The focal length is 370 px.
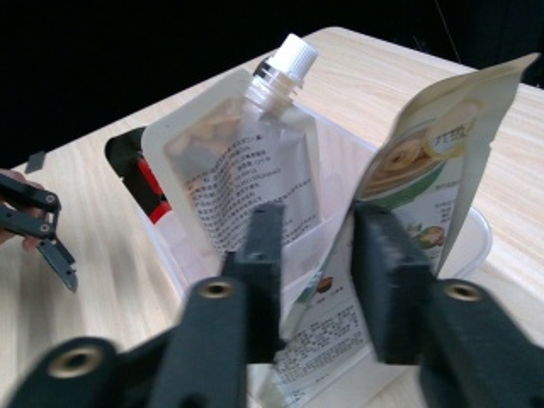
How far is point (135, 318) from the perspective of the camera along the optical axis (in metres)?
0.288

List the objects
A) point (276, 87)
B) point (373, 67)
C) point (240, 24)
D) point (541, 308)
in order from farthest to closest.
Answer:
point (240, 24)
point (373, 67)
point (541, 308)
point (276, 87)

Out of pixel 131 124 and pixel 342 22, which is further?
pixel 342 22

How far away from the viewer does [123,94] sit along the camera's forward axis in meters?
0.952

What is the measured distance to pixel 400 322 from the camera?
72 mm

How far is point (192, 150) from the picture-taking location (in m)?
0.167

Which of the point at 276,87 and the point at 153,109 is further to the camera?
the point at 153,109

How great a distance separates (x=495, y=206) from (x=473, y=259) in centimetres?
15.8

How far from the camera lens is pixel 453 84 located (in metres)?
0.090

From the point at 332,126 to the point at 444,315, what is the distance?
8.18 inches

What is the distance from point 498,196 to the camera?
0.297m

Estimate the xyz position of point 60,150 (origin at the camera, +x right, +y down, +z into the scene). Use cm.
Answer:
(-29.4, -7.5, 52.0)

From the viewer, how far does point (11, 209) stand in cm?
25.8

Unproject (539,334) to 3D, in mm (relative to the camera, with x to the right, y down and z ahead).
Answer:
(161, 78, 216)

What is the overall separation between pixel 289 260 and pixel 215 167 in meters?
0.084

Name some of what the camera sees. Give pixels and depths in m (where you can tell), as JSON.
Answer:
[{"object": "green-and-white snack pouch", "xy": [422, 179]}, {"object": "spouted pouch", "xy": [250, 170], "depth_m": 0.201}]

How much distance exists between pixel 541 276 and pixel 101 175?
1.458 ft

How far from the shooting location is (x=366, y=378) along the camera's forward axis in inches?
7.33
